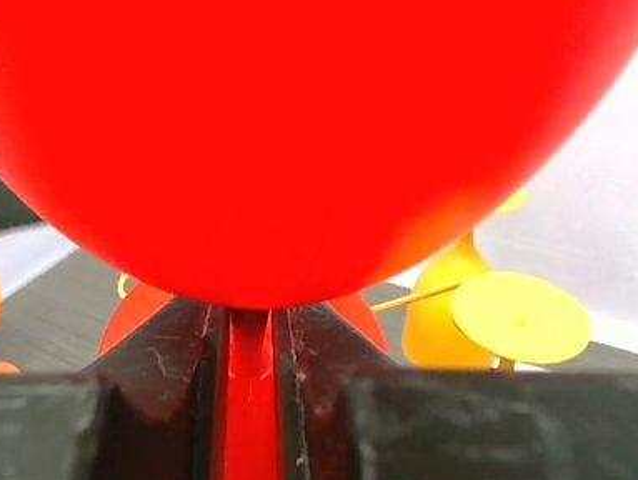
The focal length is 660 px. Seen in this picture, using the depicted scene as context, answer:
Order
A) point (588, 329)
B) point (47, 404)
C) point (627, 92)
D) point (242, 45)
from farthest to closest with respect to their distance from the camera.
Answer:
1. point (627, 92)
2. point (588, 329)
3. point (242, 45)
4. point (47, 404)

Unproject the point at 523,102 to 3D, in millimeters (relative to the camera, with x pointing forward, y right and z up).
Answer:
(67, 20, 14)

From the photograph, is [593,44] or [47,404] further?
[593,44]

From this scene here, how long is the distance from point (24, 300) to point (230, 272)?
863mm

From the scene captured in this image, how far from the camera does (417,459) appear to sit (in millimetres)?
34

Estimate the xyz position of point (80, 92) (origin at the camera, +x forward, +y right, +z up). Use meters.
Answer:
(0.059, -0.022, 0.014)

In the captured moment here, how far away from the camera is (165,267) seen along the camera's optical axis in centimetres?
8.2

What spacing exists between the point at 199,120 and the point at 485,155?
0.103 feet

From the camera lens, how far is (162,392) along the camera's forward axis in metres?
0.071

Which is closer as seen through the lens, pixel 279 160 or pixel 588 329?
pixel 279 160

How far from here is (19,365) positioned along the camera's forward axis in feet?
2.461

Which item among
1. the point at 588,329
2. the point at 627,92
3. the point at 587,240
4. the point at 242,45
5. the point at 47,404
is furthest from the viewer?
the point at 587,240

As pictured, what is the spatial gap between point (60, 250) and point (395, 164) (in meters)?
1.025

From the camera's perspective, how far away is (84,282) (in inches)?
34.96

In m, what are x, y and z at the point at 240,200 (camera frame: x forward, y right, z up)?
(0.070, -0.009, 0.004)

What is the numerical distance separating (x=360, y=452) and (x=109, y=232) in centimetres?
4.8

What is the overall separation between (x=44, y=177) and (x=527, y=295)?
369 mm

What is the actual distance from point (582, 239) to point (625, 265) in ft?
0.178

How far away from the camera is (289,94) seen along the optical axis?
60mm

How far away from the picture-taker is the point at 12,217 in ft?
0.760

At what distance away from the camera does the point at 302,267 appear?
8.1 cm

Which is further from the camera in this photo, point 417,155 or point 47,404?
point 417,155

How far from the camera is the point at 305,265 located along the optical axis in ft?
0.266
